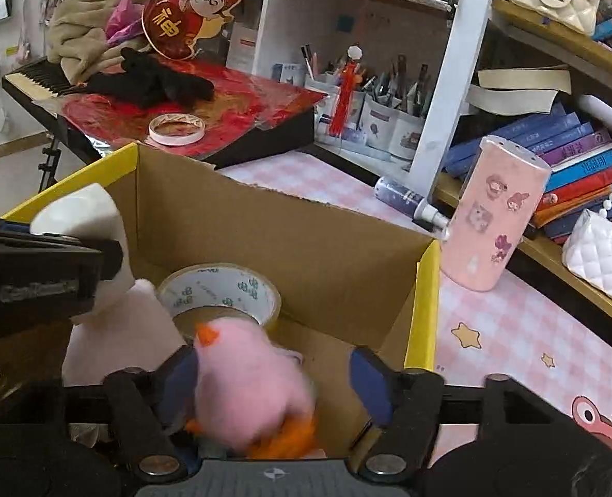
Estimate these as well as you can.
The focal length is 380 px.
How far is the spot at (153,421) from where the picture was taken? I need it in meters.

0.066

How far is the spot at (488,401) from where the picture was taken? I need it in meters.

0.075

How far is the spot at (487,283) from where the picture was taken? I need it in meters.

0.417

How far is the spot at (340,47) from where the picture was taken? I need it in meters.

0.834

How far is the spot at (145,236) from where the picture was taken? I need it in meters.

0.317

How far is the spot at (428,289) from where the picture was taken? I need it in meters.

0.210

